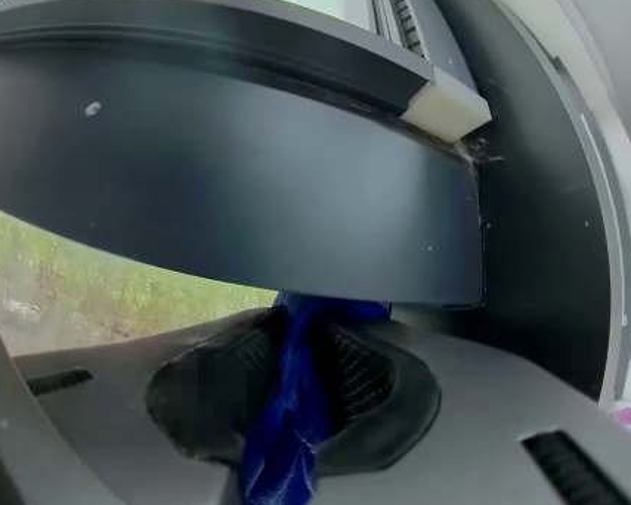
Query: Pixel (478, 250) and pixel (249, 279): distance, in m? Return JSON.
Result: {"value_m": 0.094}
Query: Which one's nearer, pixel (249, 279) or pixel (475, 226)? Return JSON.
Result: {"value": "pixel (249, 279)"}
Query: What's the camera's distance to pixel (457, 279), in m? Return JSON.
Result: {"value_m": 0.082}
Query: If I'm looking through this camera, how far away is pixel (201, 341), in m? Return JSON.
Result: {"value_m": 0.071}
